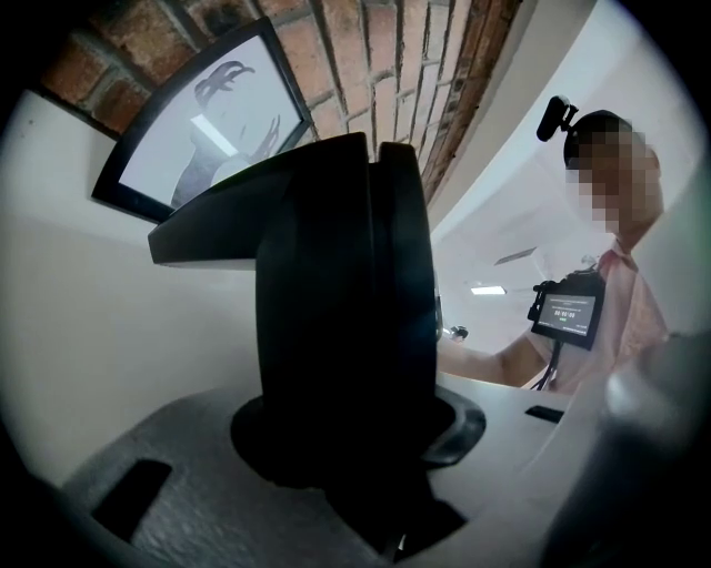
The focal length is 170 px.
How far is point (217, 181) from where the picture was taken? In centimetres, please.
=> 11.4
What distance is there between point (484, 297) and point (239, 148)? In centimetres, please.
=> 435.1
i need the depth for point (239, 148)
In centimetres, please.
=> 11.6
What distance separates point (398, 135) from the camera? In centimetres, please.
=> 30.6
Depth reading at point (427, 146)? In centimetres, please.
=> 40.1
Estimate the distance from the camera to point (484, 297). In centimetres, please.
=> 323.8
